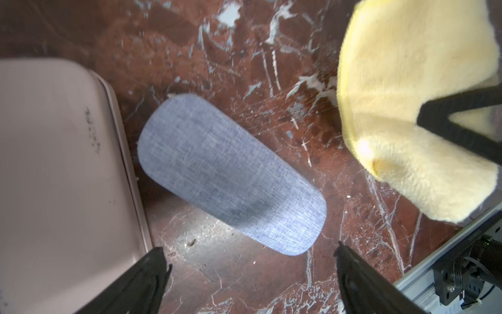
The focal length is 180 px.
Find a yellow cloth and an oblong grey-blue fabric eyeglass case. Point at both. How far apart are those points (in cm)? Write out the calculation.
Yellow cloth: pixel (419, 52), depth ~ 11.5 cm
Oblong grey-blue fabric eyeglass case: pixel (199, 155), depth ~ 11.3 cm
Difference across the image ~ 15.7 cm
Depth difference = 11.5 - 11.3 = 0.2 cm
Total distance = sqrt(difference across the image**2 + depth difference**2) = sqrt(15.7**2 + 0.2**2) = 15.7 cm
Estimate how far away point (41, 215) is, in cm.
9.4
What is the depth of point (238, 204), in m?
0.123
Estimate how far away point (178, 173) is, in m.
0.112
